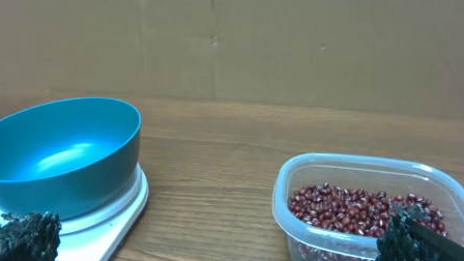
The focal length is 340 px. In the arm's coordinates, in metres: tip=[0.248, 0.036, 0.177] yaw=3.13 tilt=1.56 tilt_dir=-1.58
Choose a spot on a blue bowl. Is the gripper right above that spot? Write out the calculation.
Blue bowl: pixel (50, 161)
Going straight down, the gripper lands: below the picture
Gap right in the picture ≈ -0.208 m
Gap up in the picture ≈ 0.261 m
Picture right, in the arm's axes = (cos(yaw), sin(yaw)) = (cos(3.13), sin(3.13)) = (-1.000, 0.012)
Picture up, in the arm's axes = (-sin(yaw), cos(yaw)) = (-0.012, -1.000)
Move = gap right × picture right + gap up × picture up = -0.208 × (-1.000, 0.012) + 0.261 × (-0.012, -1.000) = (0.205, -0.263) m
Goal = tip + move = (0.248, 0.036) + (0.205, -0.263) = (0.453, -0.227) m
Length of the move = √(0.205² + (-0.263)²) = 0.333 m
Lined up (within 0.02 m)? 0.333 ≥ 0.02, so no
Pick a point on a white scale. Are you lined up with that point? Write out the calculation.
White scale: pixel (93, 233)
Going straight down, the gripper lands: below the picture
Gap right in the picture ≈ -0.127 m
Gap up in the picture ≈ 0.168 m
Picture right, in the arm's axes = (cos(yaw), sin(yaw)) = (cos(3.13), sin(3.13)) = (-1.000, 0.012)
Picture up, in the arm's axes = (-sin(yaw), cos(yaw)) = (-0.012, -1.000)
Move = gap right × picture right + gap up × picture up = -0.127 × (-1.000, 0.012) + 0.168 × (-0.012, -1.000) = (0.125, -0.170) m
Goal = tip + move = (0.248, 0.036) + (0.125, -0.170) = (0.373, -0.134) m
Length of the move = √(0.125² + (-0.170)²) = 0.211 m
Lined up (within 0.02 m)? 0.211 ≥ 0.02, so no
